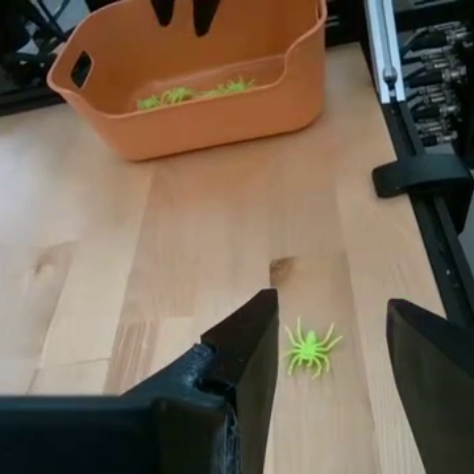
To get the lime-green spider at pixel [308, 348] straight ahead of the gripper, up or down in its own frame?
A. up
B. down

B

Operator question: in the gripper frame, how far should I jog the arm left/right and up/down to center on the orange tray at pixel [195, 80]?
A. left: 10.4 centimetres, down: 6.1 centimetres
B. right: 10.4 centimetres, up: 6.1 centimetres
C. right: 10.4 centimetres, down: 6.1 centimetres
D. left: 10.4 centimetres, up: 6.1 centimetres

D

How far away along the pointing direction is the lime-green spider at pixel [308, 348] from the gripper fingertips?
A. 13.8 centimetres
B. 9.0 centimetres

B

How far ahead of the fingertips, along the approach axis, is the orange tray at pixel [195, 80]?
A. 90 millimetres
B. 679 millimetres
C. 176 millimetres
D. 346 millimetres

D

